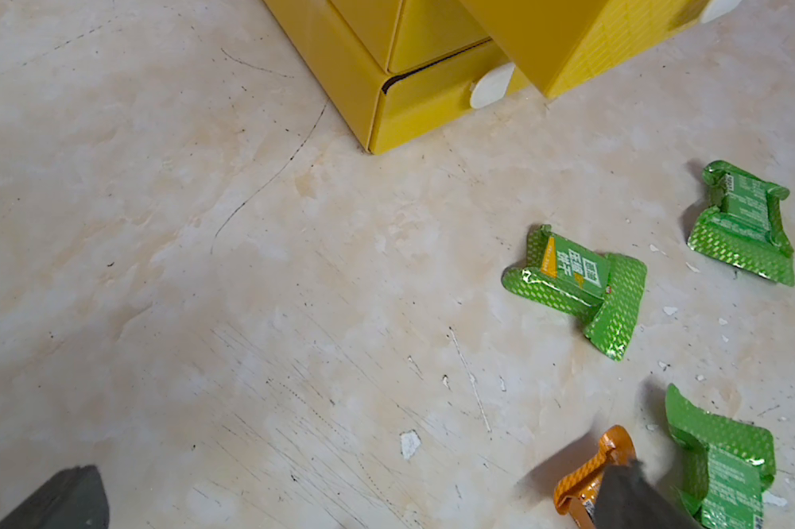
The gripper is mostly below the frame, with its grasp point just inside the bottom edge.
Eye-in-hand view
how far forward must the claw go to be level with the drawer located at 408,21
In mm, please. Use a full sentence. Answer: The drawer located at 408,21 lies ahead of the gripper tips, along the gripper axis, by 235 millimeters.
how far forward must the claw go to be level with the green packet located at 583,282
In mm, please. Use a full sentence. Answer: The green packet located at 583,282 lies ahead of the gripper tips, along the gripper axis, by 212 millimeters.
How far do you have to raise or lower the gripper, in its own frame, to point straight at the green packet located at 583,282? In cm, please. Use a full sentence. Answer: The up/down move of the end effector in its own frame that lines it up with the green packet located at 583,282 is 10.7 centimeters down.
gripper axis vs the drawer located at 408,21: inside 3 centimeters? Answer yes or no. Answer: No.
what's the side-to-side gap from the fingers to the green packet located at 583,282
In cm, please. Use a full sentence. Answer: Measured sideways from the fingers, the position of the green packet located at 583,282 is 15.3 centimeters right.
